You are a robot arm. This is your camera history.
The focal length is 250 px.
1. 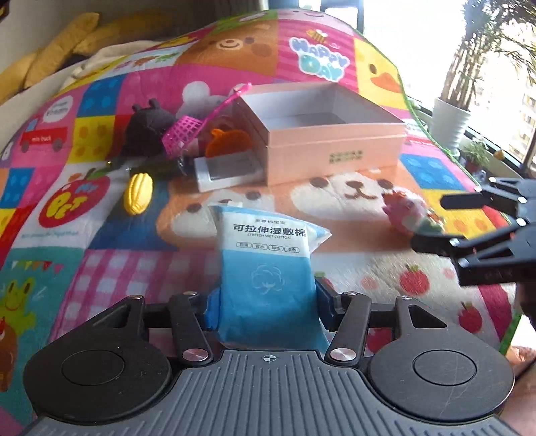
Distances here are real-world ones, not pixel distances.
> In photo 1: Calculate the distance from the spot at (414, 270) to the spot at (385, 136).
17.7 cm
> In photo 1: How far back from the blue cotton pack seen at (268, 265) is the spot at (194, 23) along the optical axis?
68.6 cm
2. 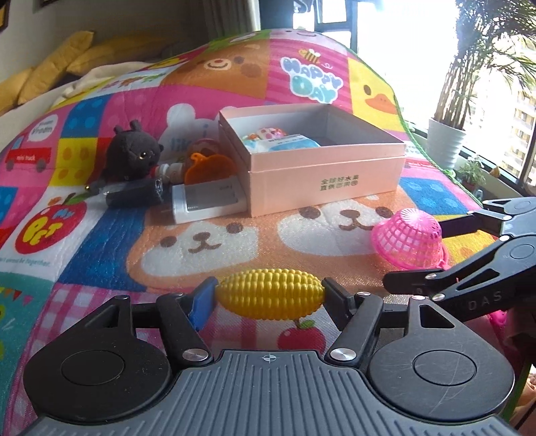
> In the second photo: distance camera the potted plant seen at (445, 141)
125.1 cm
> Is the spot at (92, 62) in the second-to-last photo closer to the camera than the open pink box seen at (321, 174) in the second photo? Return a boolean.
False
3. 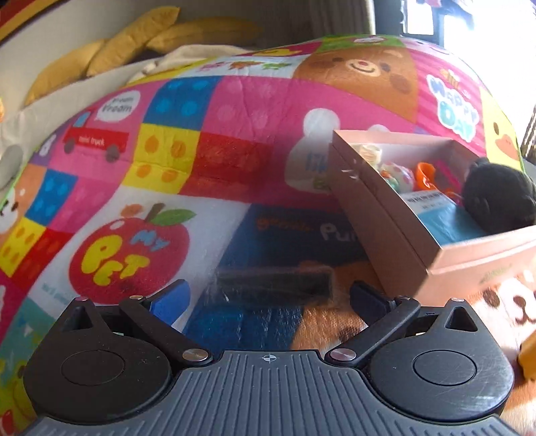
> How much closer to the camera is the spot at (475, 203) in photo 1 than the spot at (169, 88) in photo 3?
12.4 cm
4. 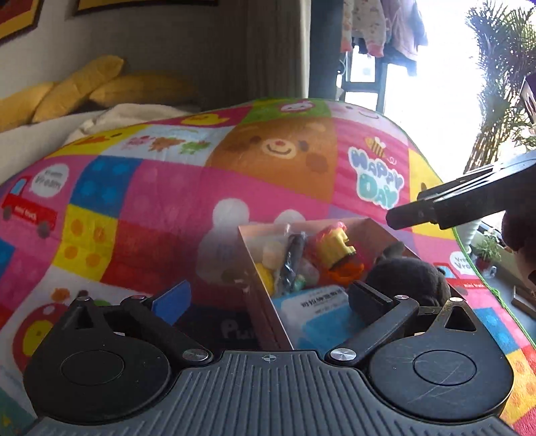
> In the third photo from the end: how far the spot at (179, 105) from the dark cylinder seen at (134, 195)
19.0 cm
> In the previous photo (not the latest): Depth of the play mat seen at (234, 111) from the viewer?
29.4 cm
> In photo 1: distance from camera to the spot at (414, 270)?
19.1 cm
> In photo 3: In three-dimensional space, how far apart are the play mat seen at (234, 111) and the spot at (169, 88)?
11.6 cm
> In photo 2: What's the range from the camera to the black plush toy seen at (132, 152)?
28.9 cm
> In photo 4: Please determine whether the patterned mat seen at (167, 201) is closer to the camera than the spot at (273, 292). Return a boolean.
False
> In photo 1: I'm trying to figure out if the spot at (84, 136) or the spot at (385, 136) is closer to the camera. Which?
The spot at (385, 136)
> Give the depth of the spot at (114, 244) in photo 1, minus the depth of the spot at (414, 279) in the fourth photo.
3.5 cm
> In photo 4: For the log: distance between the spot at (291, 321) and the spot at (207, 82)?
102.2 cm
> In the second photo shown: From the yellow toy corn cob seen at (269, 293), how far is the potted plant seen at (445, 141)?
169.7 cm
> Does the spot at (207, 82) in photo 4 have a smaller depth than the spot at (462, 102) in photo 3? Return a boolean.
False
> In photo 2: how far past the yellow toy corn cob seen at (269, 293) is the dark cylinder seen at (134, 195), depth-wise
13.9 cm
